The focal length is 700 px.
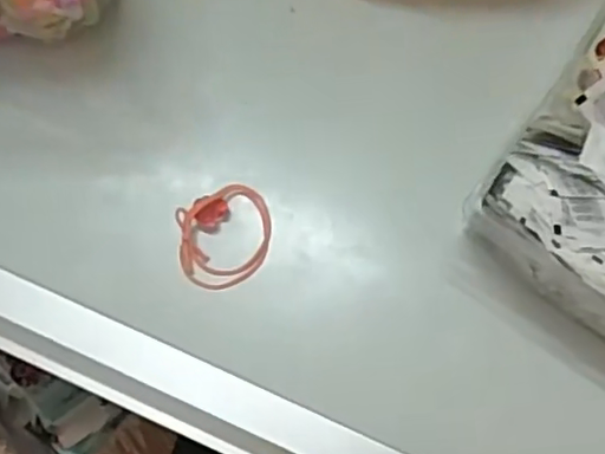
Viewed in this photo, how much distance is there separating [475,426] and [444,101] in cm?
26.3

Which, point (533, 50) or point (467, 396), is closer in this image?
point (533, 50)

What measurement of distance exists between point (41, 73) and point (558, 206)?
1.014 ft

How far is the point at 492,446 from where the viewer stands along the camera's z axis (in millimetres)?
552

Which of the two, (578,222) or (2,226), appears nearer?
(578,222)

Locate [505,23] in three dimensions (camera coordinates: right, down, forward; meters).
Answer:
(0.126, -0.125, 0.441)

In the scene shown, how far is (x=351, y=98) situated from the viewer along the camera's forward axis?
1.546ft

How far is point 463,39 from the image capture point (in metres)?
0.449

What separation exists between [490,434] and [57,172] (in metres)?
0.379

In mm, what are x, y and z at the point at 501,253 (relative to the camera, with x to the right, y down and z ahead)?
(110, 15, 383)

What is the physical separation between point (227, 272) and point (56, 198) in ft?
0.430

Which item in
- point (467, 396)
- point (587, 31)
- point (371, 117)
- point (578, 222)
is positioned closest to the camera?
point (578, 222)

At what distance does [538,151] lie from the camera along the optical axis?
363mm

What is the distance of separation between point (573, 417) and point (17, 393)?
0.591m

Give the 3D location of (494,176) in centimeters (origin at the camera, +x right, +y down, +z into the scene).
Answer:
(9.9, -2.6, 36.3)

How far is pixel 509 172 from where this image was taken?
36.0 centimetres

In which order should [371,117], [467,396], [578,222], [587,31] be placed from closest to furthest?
1. [578,222]
2. [587,31]
3. [371,117]
4. [467,396]

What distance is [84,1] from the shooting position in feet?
1.303

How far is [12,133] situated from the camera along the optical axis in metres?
0.438

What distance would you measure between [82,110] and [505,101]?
10.53 inches

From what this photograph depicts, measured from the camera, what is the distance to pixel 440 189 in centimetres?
50.0

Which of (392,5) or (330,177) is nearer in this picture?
(392,5)

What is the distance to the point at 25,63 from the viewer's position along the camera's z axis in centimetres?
43.6
